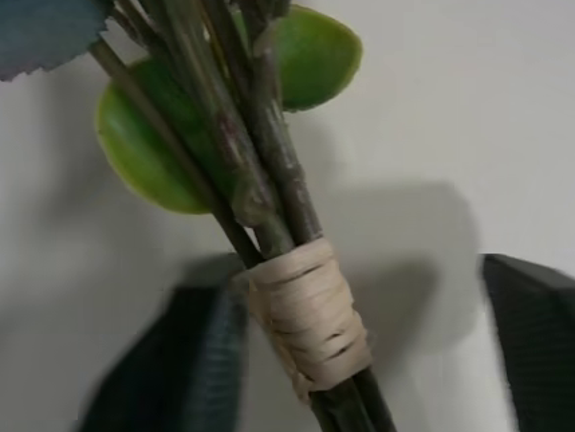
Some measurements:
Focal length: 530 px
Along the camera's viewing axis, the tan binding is 3.4 inches out.
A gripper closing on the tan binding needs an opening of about 0.6 inches.
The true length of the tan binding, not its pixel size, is 0.9 inches.
